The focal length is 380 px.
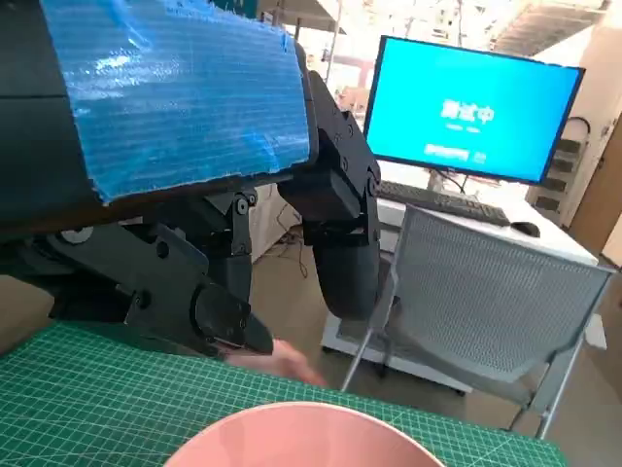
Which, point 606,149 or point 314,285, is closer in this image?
point 314,285

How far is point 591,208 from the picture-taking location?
10.965 feet

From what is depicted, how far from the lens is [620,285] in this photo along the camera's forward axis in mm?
2727

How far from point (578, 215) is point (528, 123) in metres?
3.041

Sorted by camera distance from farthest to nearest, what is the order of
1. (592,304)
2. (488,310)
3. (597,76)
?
(597,76)
(488,310)
(592,304)

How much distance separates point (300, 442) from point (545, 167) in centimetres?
114.7

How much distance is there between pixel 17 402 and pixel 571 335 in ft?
3.153

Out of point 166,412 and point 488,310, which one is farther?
point 488,310

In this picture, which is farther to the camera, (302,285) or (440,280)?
(302,285)

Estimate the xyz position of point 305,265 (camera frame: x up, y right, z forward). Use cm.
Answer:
(-18.2, -2.7, 238.6)

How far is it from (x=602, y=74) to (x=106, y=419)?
4296 millimetres

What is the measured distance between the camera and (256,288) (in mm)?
1974

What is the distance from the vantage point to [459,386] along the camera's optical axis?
1521 millimetres

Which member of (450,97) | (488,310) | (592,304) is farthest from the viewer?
(450,97)

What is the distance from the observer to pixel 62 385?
13.96 inches

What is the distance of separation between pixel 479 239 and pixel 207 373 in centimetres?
70.1

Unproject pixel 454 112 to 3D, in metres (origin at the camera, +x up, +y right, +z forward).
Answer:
(0.352, 0.412, 1.083)

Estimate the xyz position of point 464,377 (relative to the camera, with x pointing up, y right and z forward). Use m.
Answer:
(-0.371, 0.402, 0.989)

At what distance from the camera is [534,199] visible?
11.880ft

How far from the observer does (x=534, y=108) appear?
3.467 ft

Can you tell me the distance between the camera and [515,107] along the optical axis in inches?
41.79

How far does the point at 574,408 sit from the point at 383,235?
47.78 inches

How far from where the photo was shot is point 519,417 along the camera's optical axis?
48.59 inches
